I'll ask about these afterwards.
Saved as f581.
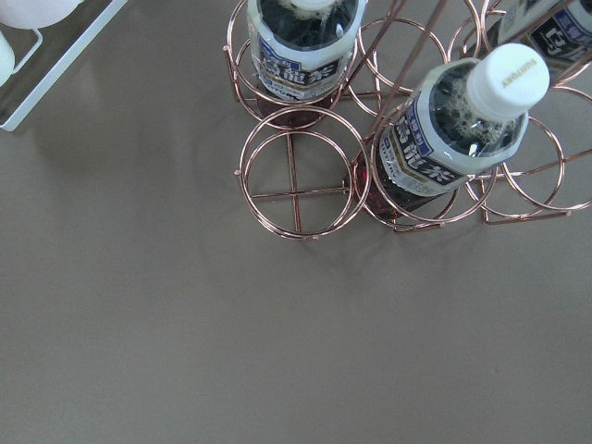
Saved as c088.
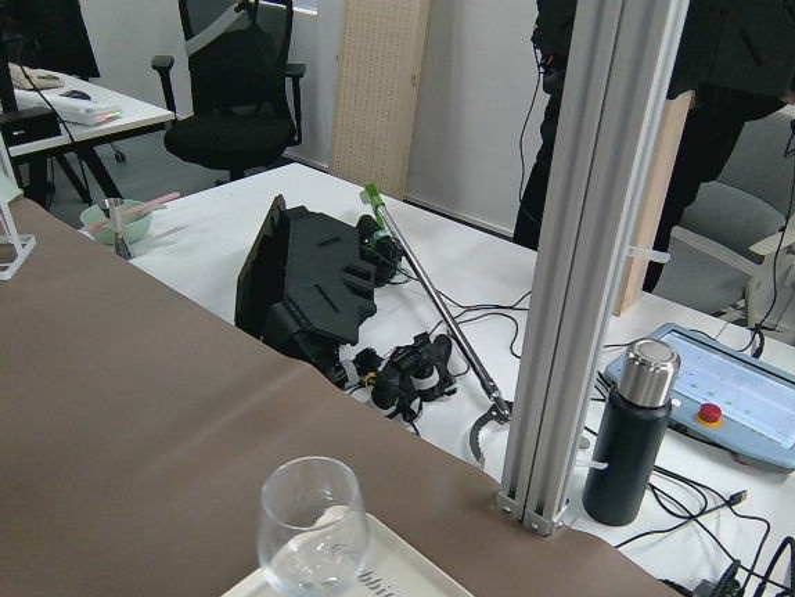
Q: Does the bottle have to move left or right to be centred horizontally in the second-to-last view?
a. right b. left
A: b
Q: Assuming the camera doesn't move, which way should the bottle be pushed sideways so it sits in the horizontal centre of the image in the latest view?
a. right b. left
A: b
